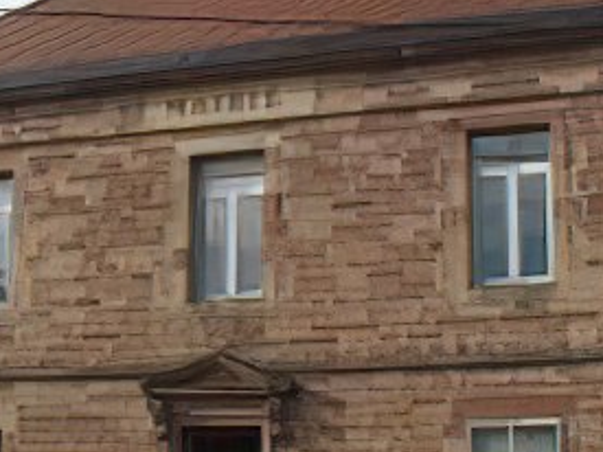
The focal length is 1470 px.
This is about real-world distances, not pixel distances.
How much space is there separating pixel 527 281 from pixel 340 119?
2.83 m

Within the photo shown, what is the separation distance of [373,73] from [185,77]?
228 cm

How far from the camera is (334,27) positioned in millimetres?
16675

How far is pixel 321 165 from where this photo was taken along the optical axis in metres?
16.5

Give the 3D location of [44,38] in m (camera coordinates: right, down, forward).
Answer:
(-3.32, -2.43, 19.15)

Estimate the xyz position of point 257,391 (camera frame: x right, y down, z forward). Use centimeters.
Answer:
(-48, 181, 1602)

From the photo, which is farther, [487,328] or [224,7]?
[224,7]

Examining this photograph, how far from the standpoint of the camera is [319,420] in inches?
626

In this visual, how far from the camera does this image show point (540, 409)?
15071 mm

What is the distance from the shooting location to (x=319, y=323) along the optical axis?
16104mm

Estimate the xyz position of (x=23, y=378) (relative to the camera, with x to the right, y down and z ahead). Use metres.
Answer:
(-3.27, 1.79, 17.27)

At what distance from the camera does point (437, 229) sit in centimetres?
1585

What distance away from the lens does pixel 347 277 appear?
1613 cm

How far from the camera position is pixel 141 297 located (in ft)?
55.7

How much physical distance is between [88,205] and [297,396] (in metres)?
3.55

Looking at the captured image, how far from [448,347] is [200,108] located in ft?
13.6

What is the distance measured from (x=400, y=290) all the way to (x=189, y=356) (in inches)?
100

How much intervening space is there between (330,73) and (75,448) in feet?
17.0

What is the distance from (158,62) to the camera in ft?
56.6
